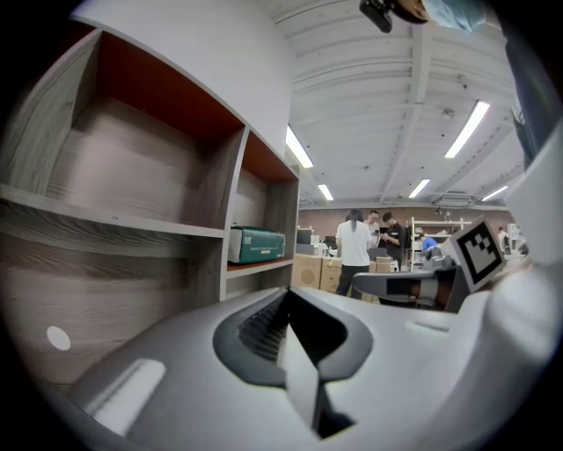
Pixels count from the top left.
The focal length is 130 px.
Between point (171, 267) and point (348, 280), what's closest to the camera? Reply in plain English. The nearer one is point (171, 267).
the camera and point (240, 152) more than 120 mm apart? Yes
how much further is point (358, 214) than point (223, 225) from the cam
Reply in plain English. Point (358, 214) is farther by 1376 mm.
